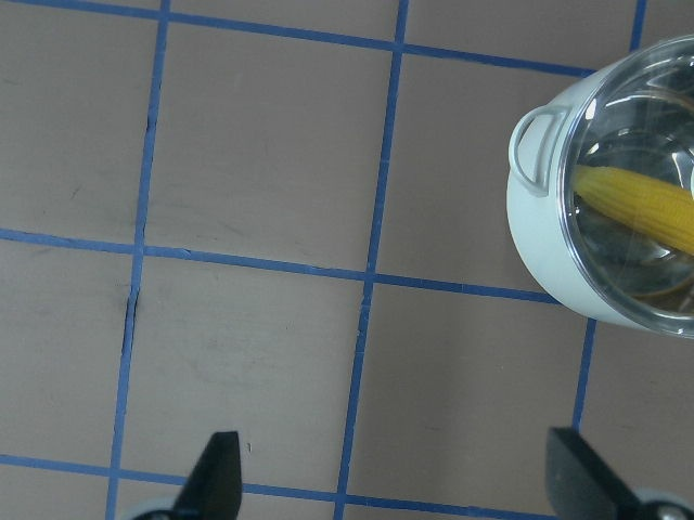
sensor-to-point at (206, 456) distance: 12.9 centimeters
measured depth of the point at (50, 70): 50.6 centimeters
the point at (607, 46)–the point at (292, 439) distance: 52.6 centimeters
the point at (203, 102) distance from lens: 51.1 centimeters
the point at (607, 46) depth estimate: 51.8 centimeters
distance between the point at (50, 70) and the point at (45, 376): 31.4 centimeters
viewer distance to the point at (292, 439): 53.0 centimeters
